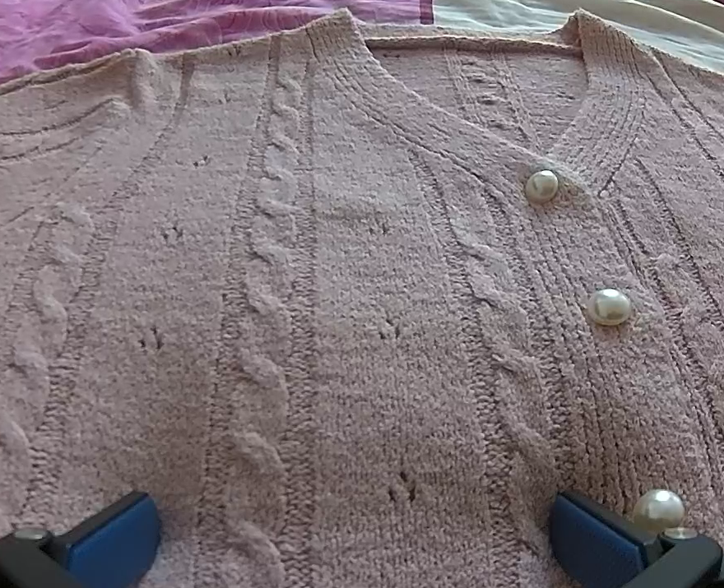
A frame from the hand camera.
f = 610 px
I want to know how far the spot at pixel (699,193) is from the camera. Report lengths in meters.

0.237

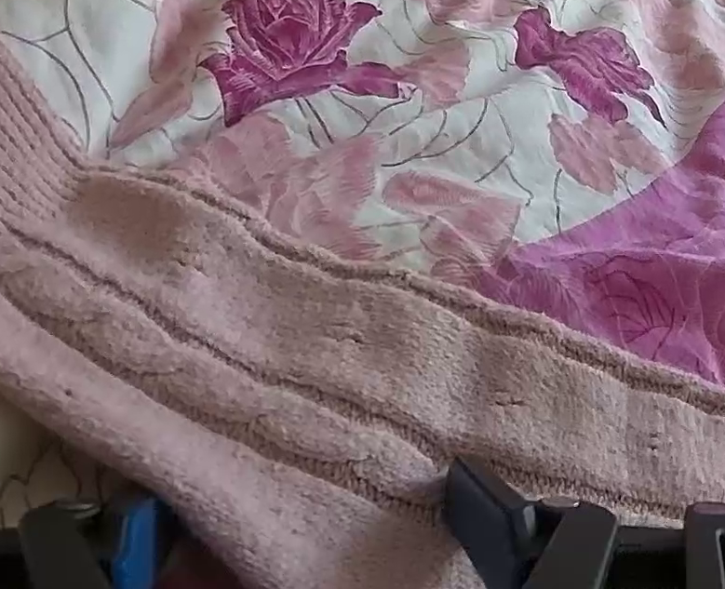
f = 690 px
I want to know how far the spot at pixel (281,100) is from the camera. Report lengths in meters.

0.244

